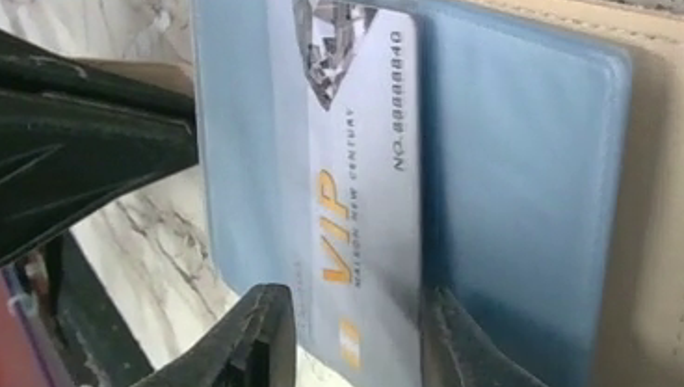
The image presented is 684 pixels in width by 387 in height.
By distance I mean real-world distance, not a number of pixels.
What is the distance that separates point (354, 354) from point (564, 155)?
79 millimetres

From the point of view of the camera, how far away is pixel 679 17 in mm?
103

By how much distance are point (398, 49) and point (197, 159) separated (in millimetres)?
101

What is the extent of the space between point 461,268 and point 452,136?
24 mm

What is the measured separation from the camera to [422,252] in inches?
5.93

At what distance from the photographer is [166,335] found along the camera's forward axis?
0.33m

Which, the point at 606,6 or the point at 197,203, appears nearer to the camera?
the point at 606,6

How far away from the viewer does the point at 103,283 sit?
1.282ft

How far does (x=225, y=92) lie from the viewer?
0.655 ft

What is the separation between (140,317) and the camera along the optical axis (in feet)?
1.15

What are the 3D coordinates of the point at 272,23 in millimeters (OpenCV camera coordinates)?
(-15, -36, 173)

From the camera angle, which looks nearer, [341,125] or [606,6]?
[606,6]

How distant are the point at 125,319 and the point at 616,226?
0.29 metres

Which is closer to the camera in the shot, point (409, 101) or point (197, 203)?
point (409, 101)

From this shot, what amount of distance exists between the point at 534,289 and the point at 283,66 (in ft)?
0.25

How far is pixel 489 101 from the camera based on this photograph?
0.13 m

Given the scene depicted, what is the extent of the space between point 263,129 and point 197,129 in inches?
1.44

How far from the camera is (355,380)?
0.593 feet

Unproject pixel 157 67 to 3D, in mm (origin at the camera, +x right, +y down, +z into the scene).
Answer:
(-54, -37, 241)

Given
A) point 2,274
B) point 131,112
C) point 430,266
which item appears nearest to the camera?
point 430,266

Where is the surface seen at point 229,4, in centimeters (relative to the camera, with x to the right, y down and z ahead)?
(-2.6, -4.3, 18.8)

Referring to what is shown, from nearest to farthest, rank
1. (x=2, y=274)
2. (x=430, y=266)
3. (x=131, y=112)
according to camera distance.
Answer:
(x=430, y=266) → (x=131, y=112) → (x=2, y=274)

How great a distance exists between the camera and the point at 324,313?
0.18 metres
